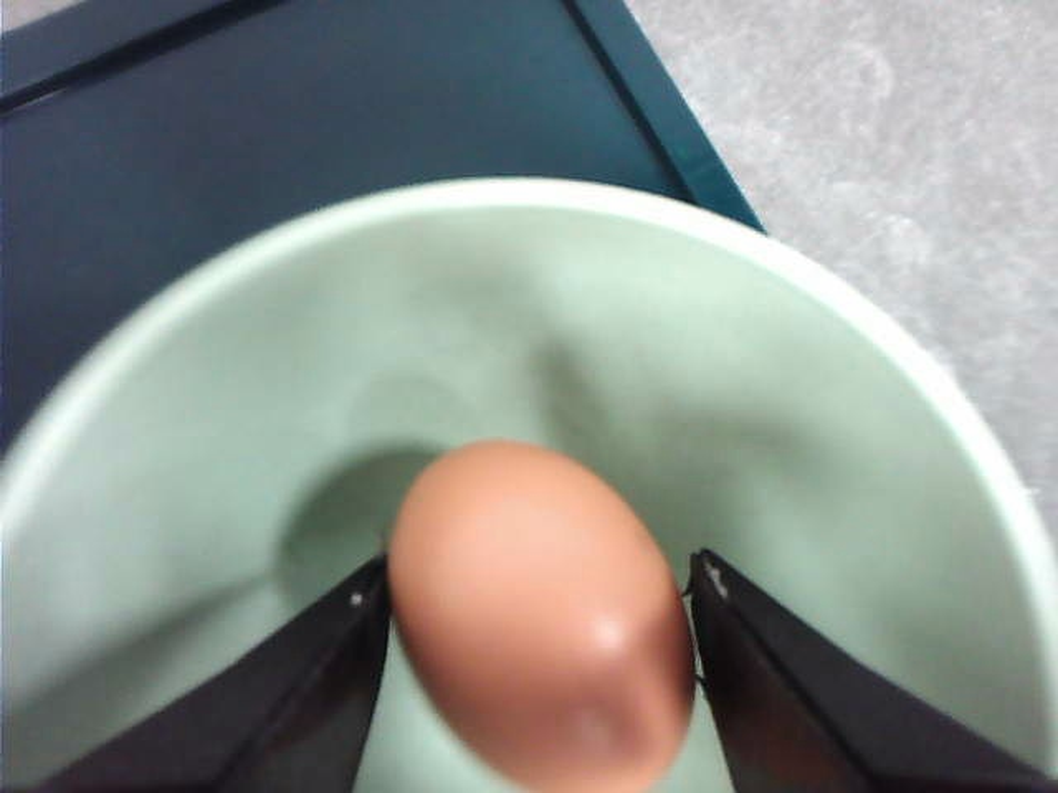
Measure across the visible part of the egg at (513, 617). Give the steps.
True size ~ 4.2 cm
Opposite edges: (395, 617), (685, 617)
Size in pixels = 685 - 395 = 290 px
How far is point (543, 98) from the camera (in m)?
0.159
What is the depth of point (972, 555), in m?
0.098
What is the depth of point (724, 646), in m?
0.105
